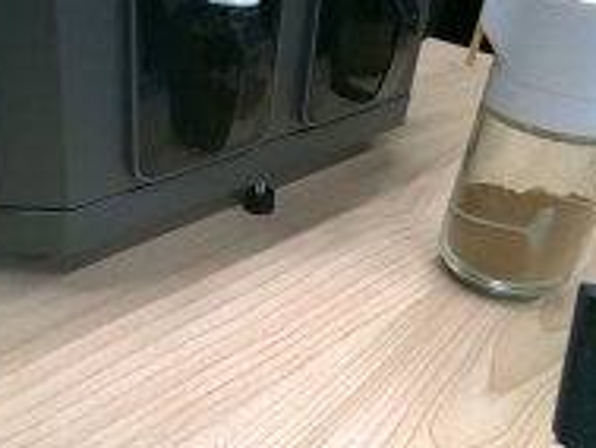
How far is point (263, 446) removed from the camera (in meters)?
0.227

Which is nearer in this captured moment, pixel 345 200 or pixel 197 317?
pixel 197 317

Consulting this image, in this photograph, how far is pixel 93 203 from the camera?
0.276 m

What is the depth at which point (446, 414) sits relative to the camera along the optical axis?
259mm

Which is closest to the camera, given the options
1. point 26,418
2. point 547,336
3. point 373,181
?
point 26,418

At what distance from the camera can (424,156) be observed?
49.4cm

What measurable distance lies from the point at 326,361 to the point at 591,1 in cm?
16.1

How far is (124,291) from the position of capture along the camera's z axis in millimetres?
294

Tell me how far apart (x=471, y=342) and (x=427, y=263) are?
0.205 ft

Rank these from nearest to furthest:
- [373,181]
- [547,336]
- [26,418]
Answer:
[26,418] → [547,336] → [373,181]

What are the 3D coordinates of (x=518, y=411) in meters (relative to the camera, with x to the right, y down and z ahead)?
(0.080, 0.070, 0.267)

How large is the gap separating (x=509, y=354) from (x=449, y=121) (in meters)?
0.306

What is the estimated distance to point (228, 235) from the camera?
354mm

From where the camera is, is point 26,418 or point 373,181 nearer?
point 26,418

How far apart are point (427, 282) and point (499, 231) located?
0.042 meters

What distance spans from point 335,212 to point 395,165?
9.4 centimetres

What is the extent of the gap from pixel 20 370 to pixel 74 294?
5.3 centimetres

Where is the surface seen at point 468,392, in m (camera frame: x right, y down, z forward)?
(0.063, 0.065, 0.272)

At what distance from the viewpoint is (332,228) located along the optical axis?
37.7cm

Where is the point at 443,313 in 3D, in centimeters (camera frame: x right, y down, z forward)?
(6.2, 4.0, 31.7)

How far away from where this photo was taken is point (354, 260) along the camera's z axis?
1.150 ft

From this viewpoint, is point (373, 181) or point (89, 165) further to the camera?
point (373, 181)

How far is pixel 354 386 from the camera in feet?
0.865
